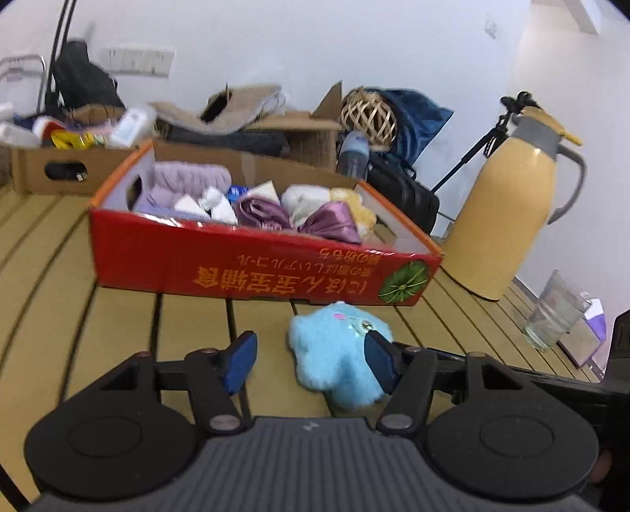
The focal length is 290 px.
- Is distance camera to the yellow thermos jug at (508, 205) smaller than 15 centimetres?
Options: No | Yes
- No
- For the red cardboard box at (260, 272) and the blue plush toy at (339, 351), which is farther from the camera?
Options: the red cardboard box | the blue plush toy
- the red cardboard box
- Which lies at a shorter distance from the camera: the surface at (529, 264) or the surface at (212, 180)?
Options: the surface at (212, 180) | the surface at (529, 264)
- the surface at (212, 180)
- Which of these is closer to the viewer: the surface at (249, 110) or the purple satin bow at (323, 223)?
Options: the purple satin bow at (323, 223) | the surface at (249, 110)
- the purple satin bow at (323, 223)
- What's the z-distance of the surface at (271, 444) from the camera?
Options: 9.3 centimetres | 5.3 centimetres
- 5.3 centimetres
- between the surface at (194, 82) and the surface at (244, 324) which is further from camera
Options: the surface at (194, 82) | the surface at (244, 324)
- the surface at (194, 82)
